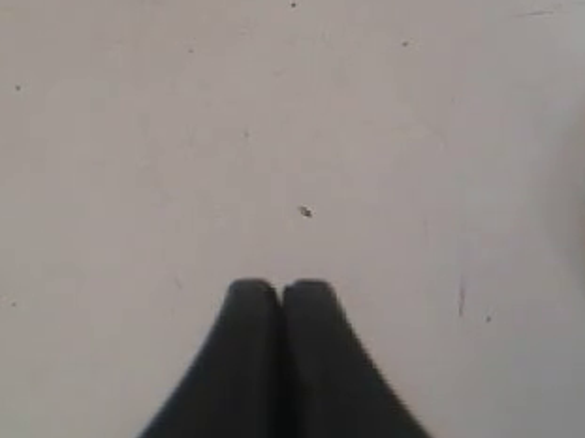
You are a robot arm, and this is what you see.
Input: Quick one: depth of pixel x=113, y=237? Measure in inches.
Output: 10.3
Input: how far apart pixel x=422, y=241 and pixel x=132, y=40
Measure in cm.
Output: 12.8
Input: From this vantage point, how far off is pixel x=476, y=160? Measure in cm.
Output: 24.7
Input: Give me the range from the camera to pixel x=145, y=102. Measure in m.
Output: 0.287
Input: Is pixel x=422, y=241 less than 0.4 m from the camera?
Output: yes
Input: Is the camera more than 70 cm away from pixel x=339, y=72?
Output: no
